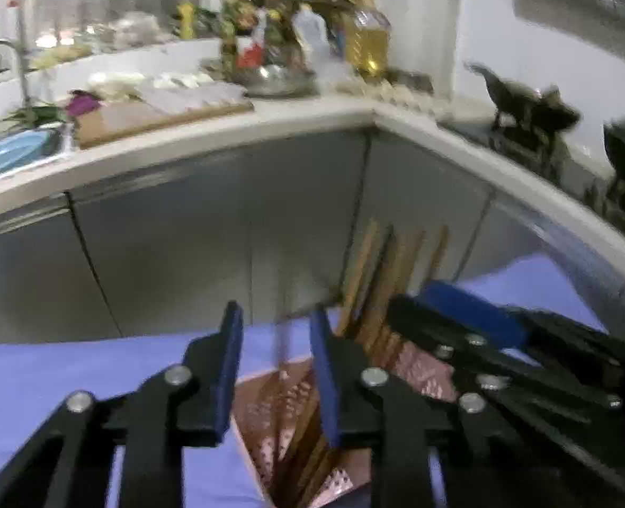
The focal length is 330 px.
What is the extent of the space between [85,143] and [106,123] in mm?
96

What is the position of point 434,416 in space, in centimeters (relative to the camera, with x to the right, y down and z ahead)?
(3.0, 3.9, 6.8)

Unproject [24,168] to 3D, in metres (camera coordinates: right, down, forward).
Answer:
(-0.506, -0.149, 0.395)

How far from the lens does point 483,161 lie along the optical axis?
60.4 cm

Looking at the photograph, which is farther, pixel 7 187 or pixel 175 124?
pixel 175 124

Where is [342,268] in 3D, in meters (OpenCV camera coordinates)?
(0.104, 0.049, 1.130)

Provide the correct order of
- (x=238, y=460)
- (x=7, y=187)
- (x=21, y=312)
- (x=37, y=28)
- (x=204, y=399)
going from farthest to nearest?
1. (x=37, y=28)
2. (x=21, y=312)
3. (x=7, y=187)
4. (x=238, y=460)
5. (x=204, y=399)

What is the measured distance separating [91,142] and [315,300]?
871 millimetres

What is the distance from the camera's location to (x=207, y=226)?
0.678m

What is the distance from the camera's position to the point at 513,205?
58.9 centimetres

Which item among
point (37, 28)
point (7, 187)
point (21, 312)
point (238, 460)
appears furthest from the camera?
point (37, 28)

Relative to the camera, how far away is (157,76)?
81.9 centimetres

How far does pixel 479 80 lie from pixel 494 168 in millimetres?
625

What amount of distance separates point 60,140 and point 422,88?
3.502 ft

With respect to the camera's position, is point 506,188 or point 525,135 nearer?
point 506,188

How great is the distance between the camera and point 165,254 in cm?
64.1

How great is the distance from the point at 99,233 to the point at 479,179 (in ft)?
2.570

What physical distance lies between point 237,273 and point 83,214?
0.417 m

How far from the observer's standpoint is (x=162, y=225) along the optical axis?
60.1 cm

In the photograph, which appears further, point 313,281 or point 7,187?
point 313,281

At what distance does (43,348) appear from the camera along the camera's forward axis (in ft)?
0.907

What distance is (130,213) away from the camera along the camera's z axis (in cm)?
54.0

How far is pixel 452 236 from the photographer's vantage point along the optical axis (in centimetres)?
74.4
